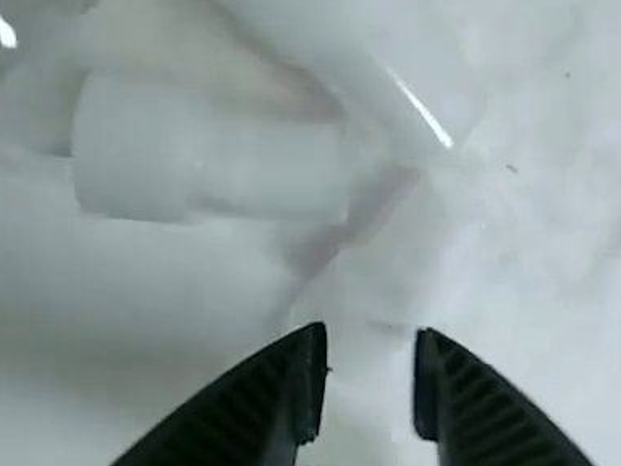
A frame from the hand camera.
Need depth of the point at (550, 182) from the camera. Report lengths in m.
Somewhere near 0.137 meters.
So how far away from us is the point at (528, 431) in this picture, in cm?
That's 10.3 centimeters.
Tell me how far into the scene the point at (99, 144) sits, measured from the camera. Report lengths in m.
The point at (99, 144) sits about 0.141 meters away.
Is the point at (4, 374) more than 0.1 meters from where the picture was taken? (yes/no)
Yes.
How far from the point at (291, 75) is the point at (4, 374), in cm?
Roughly 11.2 centimeters.
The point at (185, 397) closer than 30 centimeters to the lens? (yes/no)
Yes.
